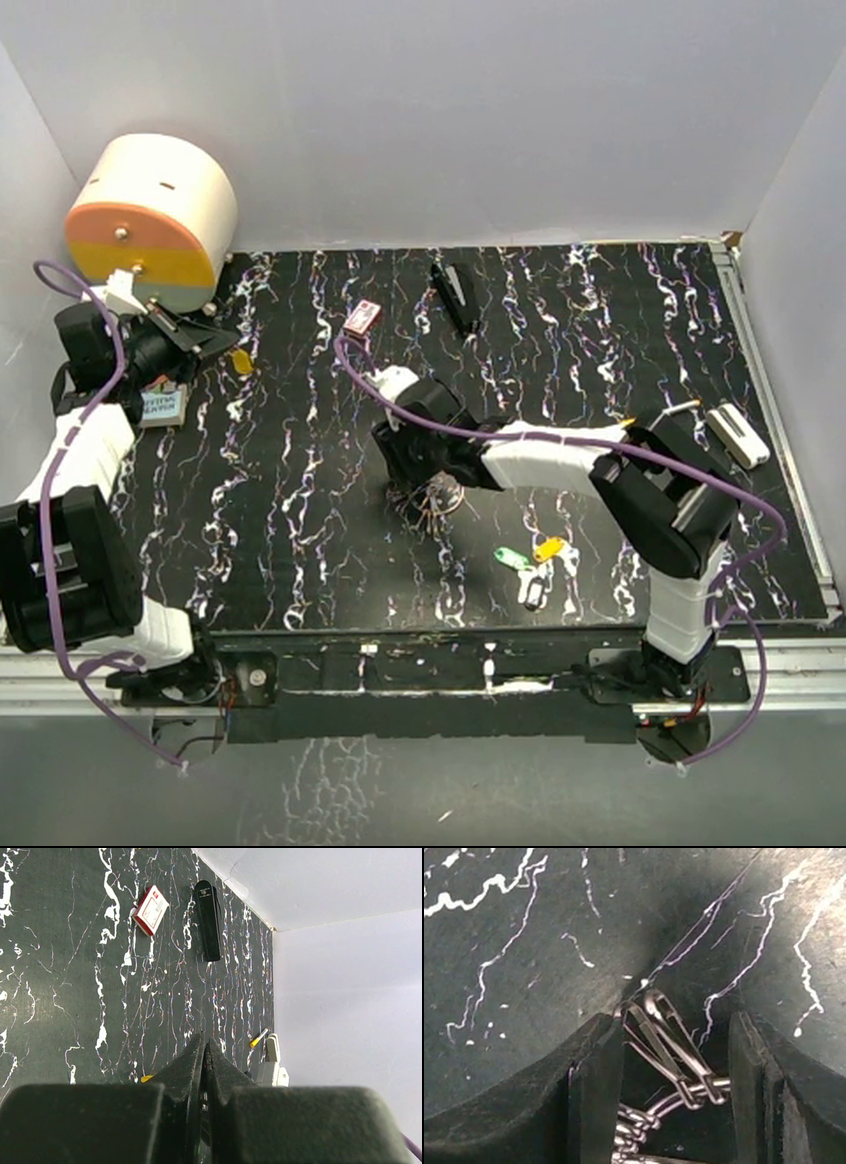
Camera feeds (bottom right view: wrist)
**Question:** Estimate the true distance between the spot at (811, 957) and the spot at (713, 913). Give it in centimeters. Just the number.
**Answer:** 3.1

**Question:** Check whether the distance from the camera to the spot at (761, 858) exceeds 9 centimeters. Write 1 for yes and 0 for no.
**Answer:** 1

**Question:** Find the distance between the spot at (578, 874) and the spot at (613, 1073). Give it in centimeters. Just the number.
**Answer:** 6.4

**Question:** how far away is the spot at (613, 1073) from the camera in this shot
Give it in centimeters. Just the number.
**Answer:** 13.0

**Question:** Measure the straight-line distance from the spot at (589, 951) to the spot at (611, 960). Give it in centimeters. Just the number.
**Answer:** 0.7

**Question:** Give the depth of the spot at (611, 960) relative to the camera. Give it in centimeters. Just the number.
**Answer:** 16.3

